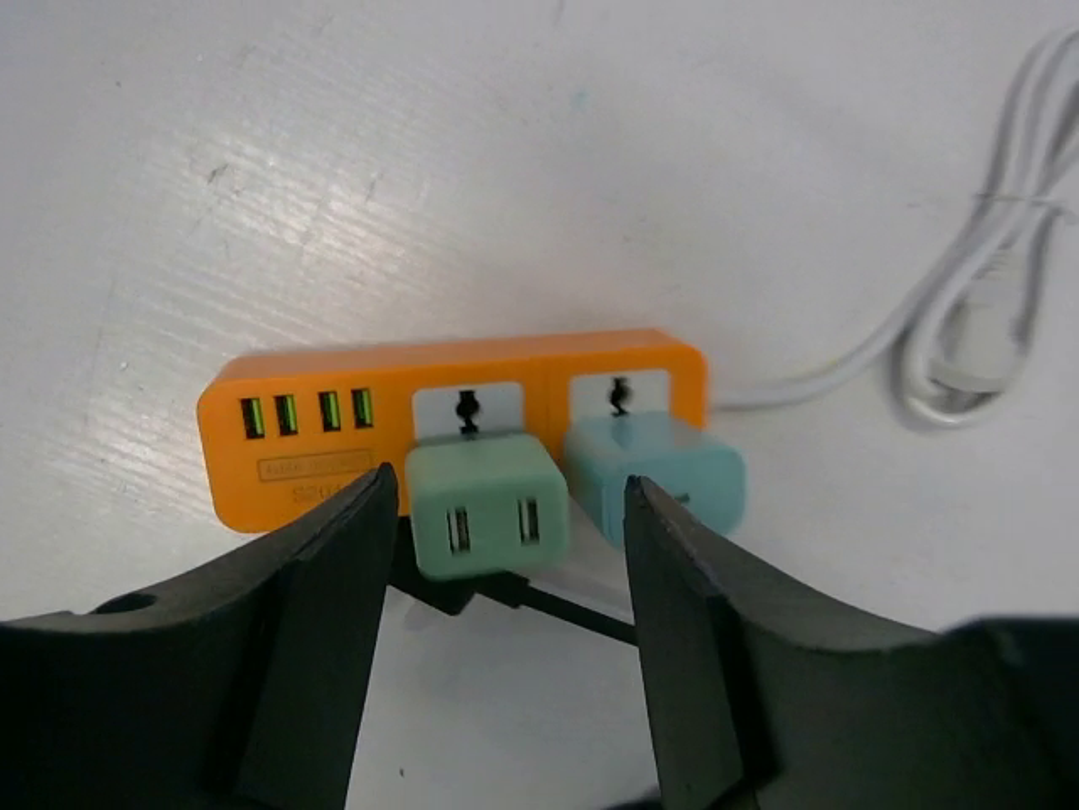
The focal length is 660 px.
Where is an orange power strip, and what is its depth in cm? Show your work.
Pixel: (294, 422)
Edges: (205, 449), (707, 391)
Span in pixels = sqrt((707 - 205)^2 + (449 - 391)^2) = 505 px
True span ≈ 15.7 cm
Depth = focal length * true span / span in pixels = 660 * 15.7 / 505 = 20.5 cm
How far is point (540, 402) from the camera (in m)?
0.209
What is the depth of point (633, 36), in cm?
24.1
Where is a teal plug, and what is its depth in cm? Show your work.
Pixel: (489, 498)
Edges: (412, 514), (567, 494)
Span in pixels = sqrt((567 - 412)^2 + (514 - 494)^2) = 156 px
True span ≈ 4.0 cm
Depth = focal length * true span / span in pixels = 660 * 4.0 / 156 = 16.9 cm
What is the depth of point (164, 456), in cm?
22.1
